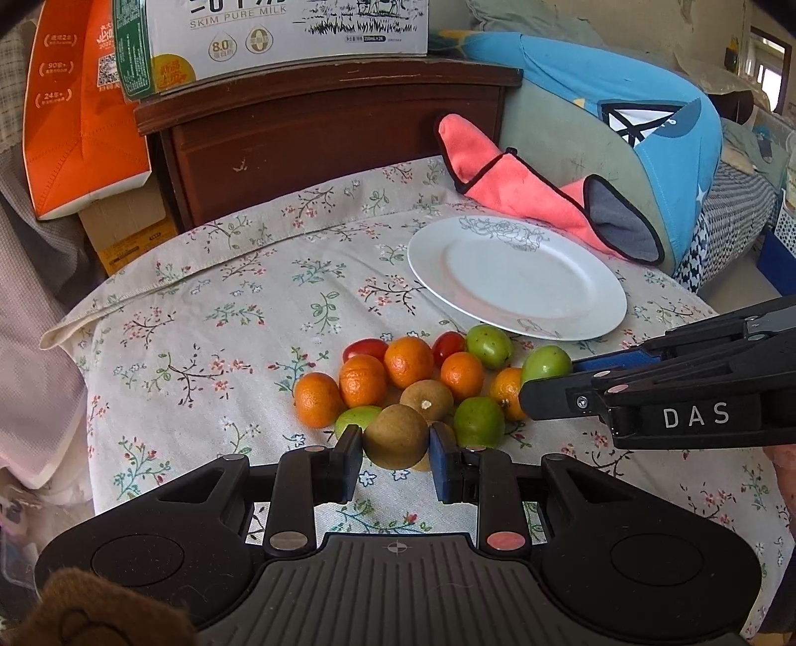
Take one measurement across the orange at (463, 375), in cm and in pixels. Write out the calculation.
Real size ≈ 2.5 cm
Edge pixels: (448, 388), (480, 362)
Apparent size = √((480 − 448)² + (388 − 362)²) = 41 px
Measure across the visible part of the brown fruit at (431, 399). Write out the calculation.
Real size ≈ 2.8 cm
Edge pixels: (409, 385), (451, 412)
Apparent size = √((451 − 409)² + (412 − 385)²) = 50 px
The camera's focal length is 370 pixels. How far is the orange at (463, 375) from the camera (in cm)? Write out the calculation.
Depth = focal length × real size ÷ apparent size = 370 × 2.5 ÷ 41 = 22.6 cm
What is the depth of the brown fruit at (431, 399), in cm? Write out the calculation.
Depth = focal length × real size ÷ apparent size = 370 × 2.8 ÷ 50 = 20.7 cm
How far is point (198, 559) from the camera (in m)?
0.050
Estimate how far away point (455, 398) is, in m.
0.215
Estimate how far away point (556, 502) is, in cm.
7.6
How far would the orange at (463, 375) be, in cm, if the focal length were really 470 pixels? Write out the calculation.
Depth = focal length × real size ÷ apparent size = 470 × 2.5 ÷ 41 = 28.7 cm
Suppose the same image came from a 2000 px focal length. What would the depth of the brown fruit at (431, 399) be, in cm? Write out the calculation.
Depth = focal length × real size ÷ apparent size = 2000 × 2.8 ÷ 50 = 112.0 cm
